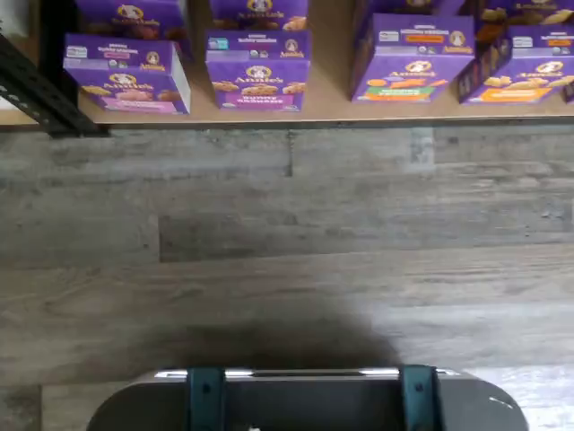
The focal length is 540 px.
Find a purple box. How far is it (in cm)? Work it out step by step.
Position in the image: (132, 75)
Edge pixels: (66, 70), (186, 79)
Size in pixels = √((186 - 66)² + (79 - 70)²) = 120 px
Actual size ≈ 17.2 cm
Distance = focal length × actual size / size in pixels = 540 × 17.2 / 120 = 77.4 cm
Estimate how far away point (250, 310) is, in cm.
94.5
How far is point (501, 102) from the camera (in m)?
0.932
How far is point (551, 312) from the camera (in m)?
0.972
